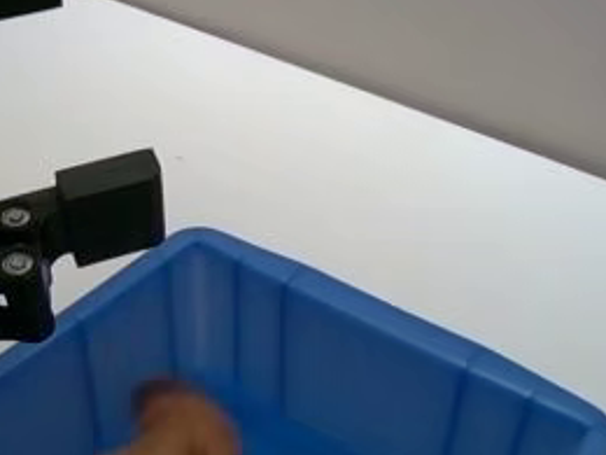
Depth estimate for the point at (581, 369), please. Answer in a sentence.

By my estimate, the point at (581, 369) is 16.4 inches from the camera.

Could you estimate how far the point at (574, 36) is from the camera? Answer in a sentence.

The estimated depth of the point at (574, 36) from the camera is 20.8 inches.

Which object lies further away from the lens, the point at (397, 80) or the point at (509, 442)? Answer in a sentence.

Comparing how far the point at (397, 80) and the point at (509, 442) are from the camera, the farther is the point at (397, 80).

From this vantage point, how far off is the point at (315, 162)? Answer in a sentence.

Relative to the camera, the point at (315, 162) sits at a depth of 21.6 inches.

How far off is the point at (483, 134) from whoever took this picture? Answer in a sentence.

From the viewpoint of this photo, the point at (483, 134) is 23.1 inches away.

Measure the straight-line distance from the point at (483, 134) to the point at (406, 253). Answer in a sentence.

The segment joining the point at (483, 134) and the point at (406, 253) has a length of 5.5 inches.

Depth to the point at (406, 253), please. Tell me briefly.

The camera depth at the point at (406, 253) is 18.9 inches.

